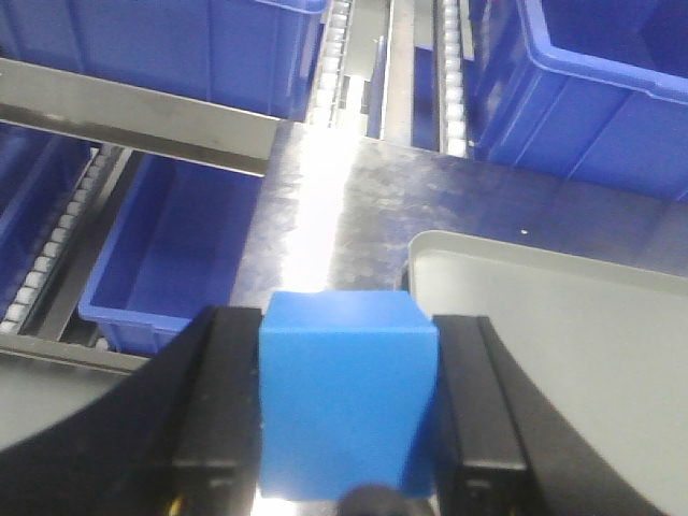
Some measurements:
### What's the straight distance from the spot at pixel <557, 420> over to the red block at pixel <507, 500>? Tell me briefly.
This photo doesn't show any red block.

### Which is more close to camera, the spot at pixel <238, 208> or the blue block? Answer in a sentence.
In this photo, of the spot at pixel <238, 208> and the blue block, the one closer to the camera is the blue block.

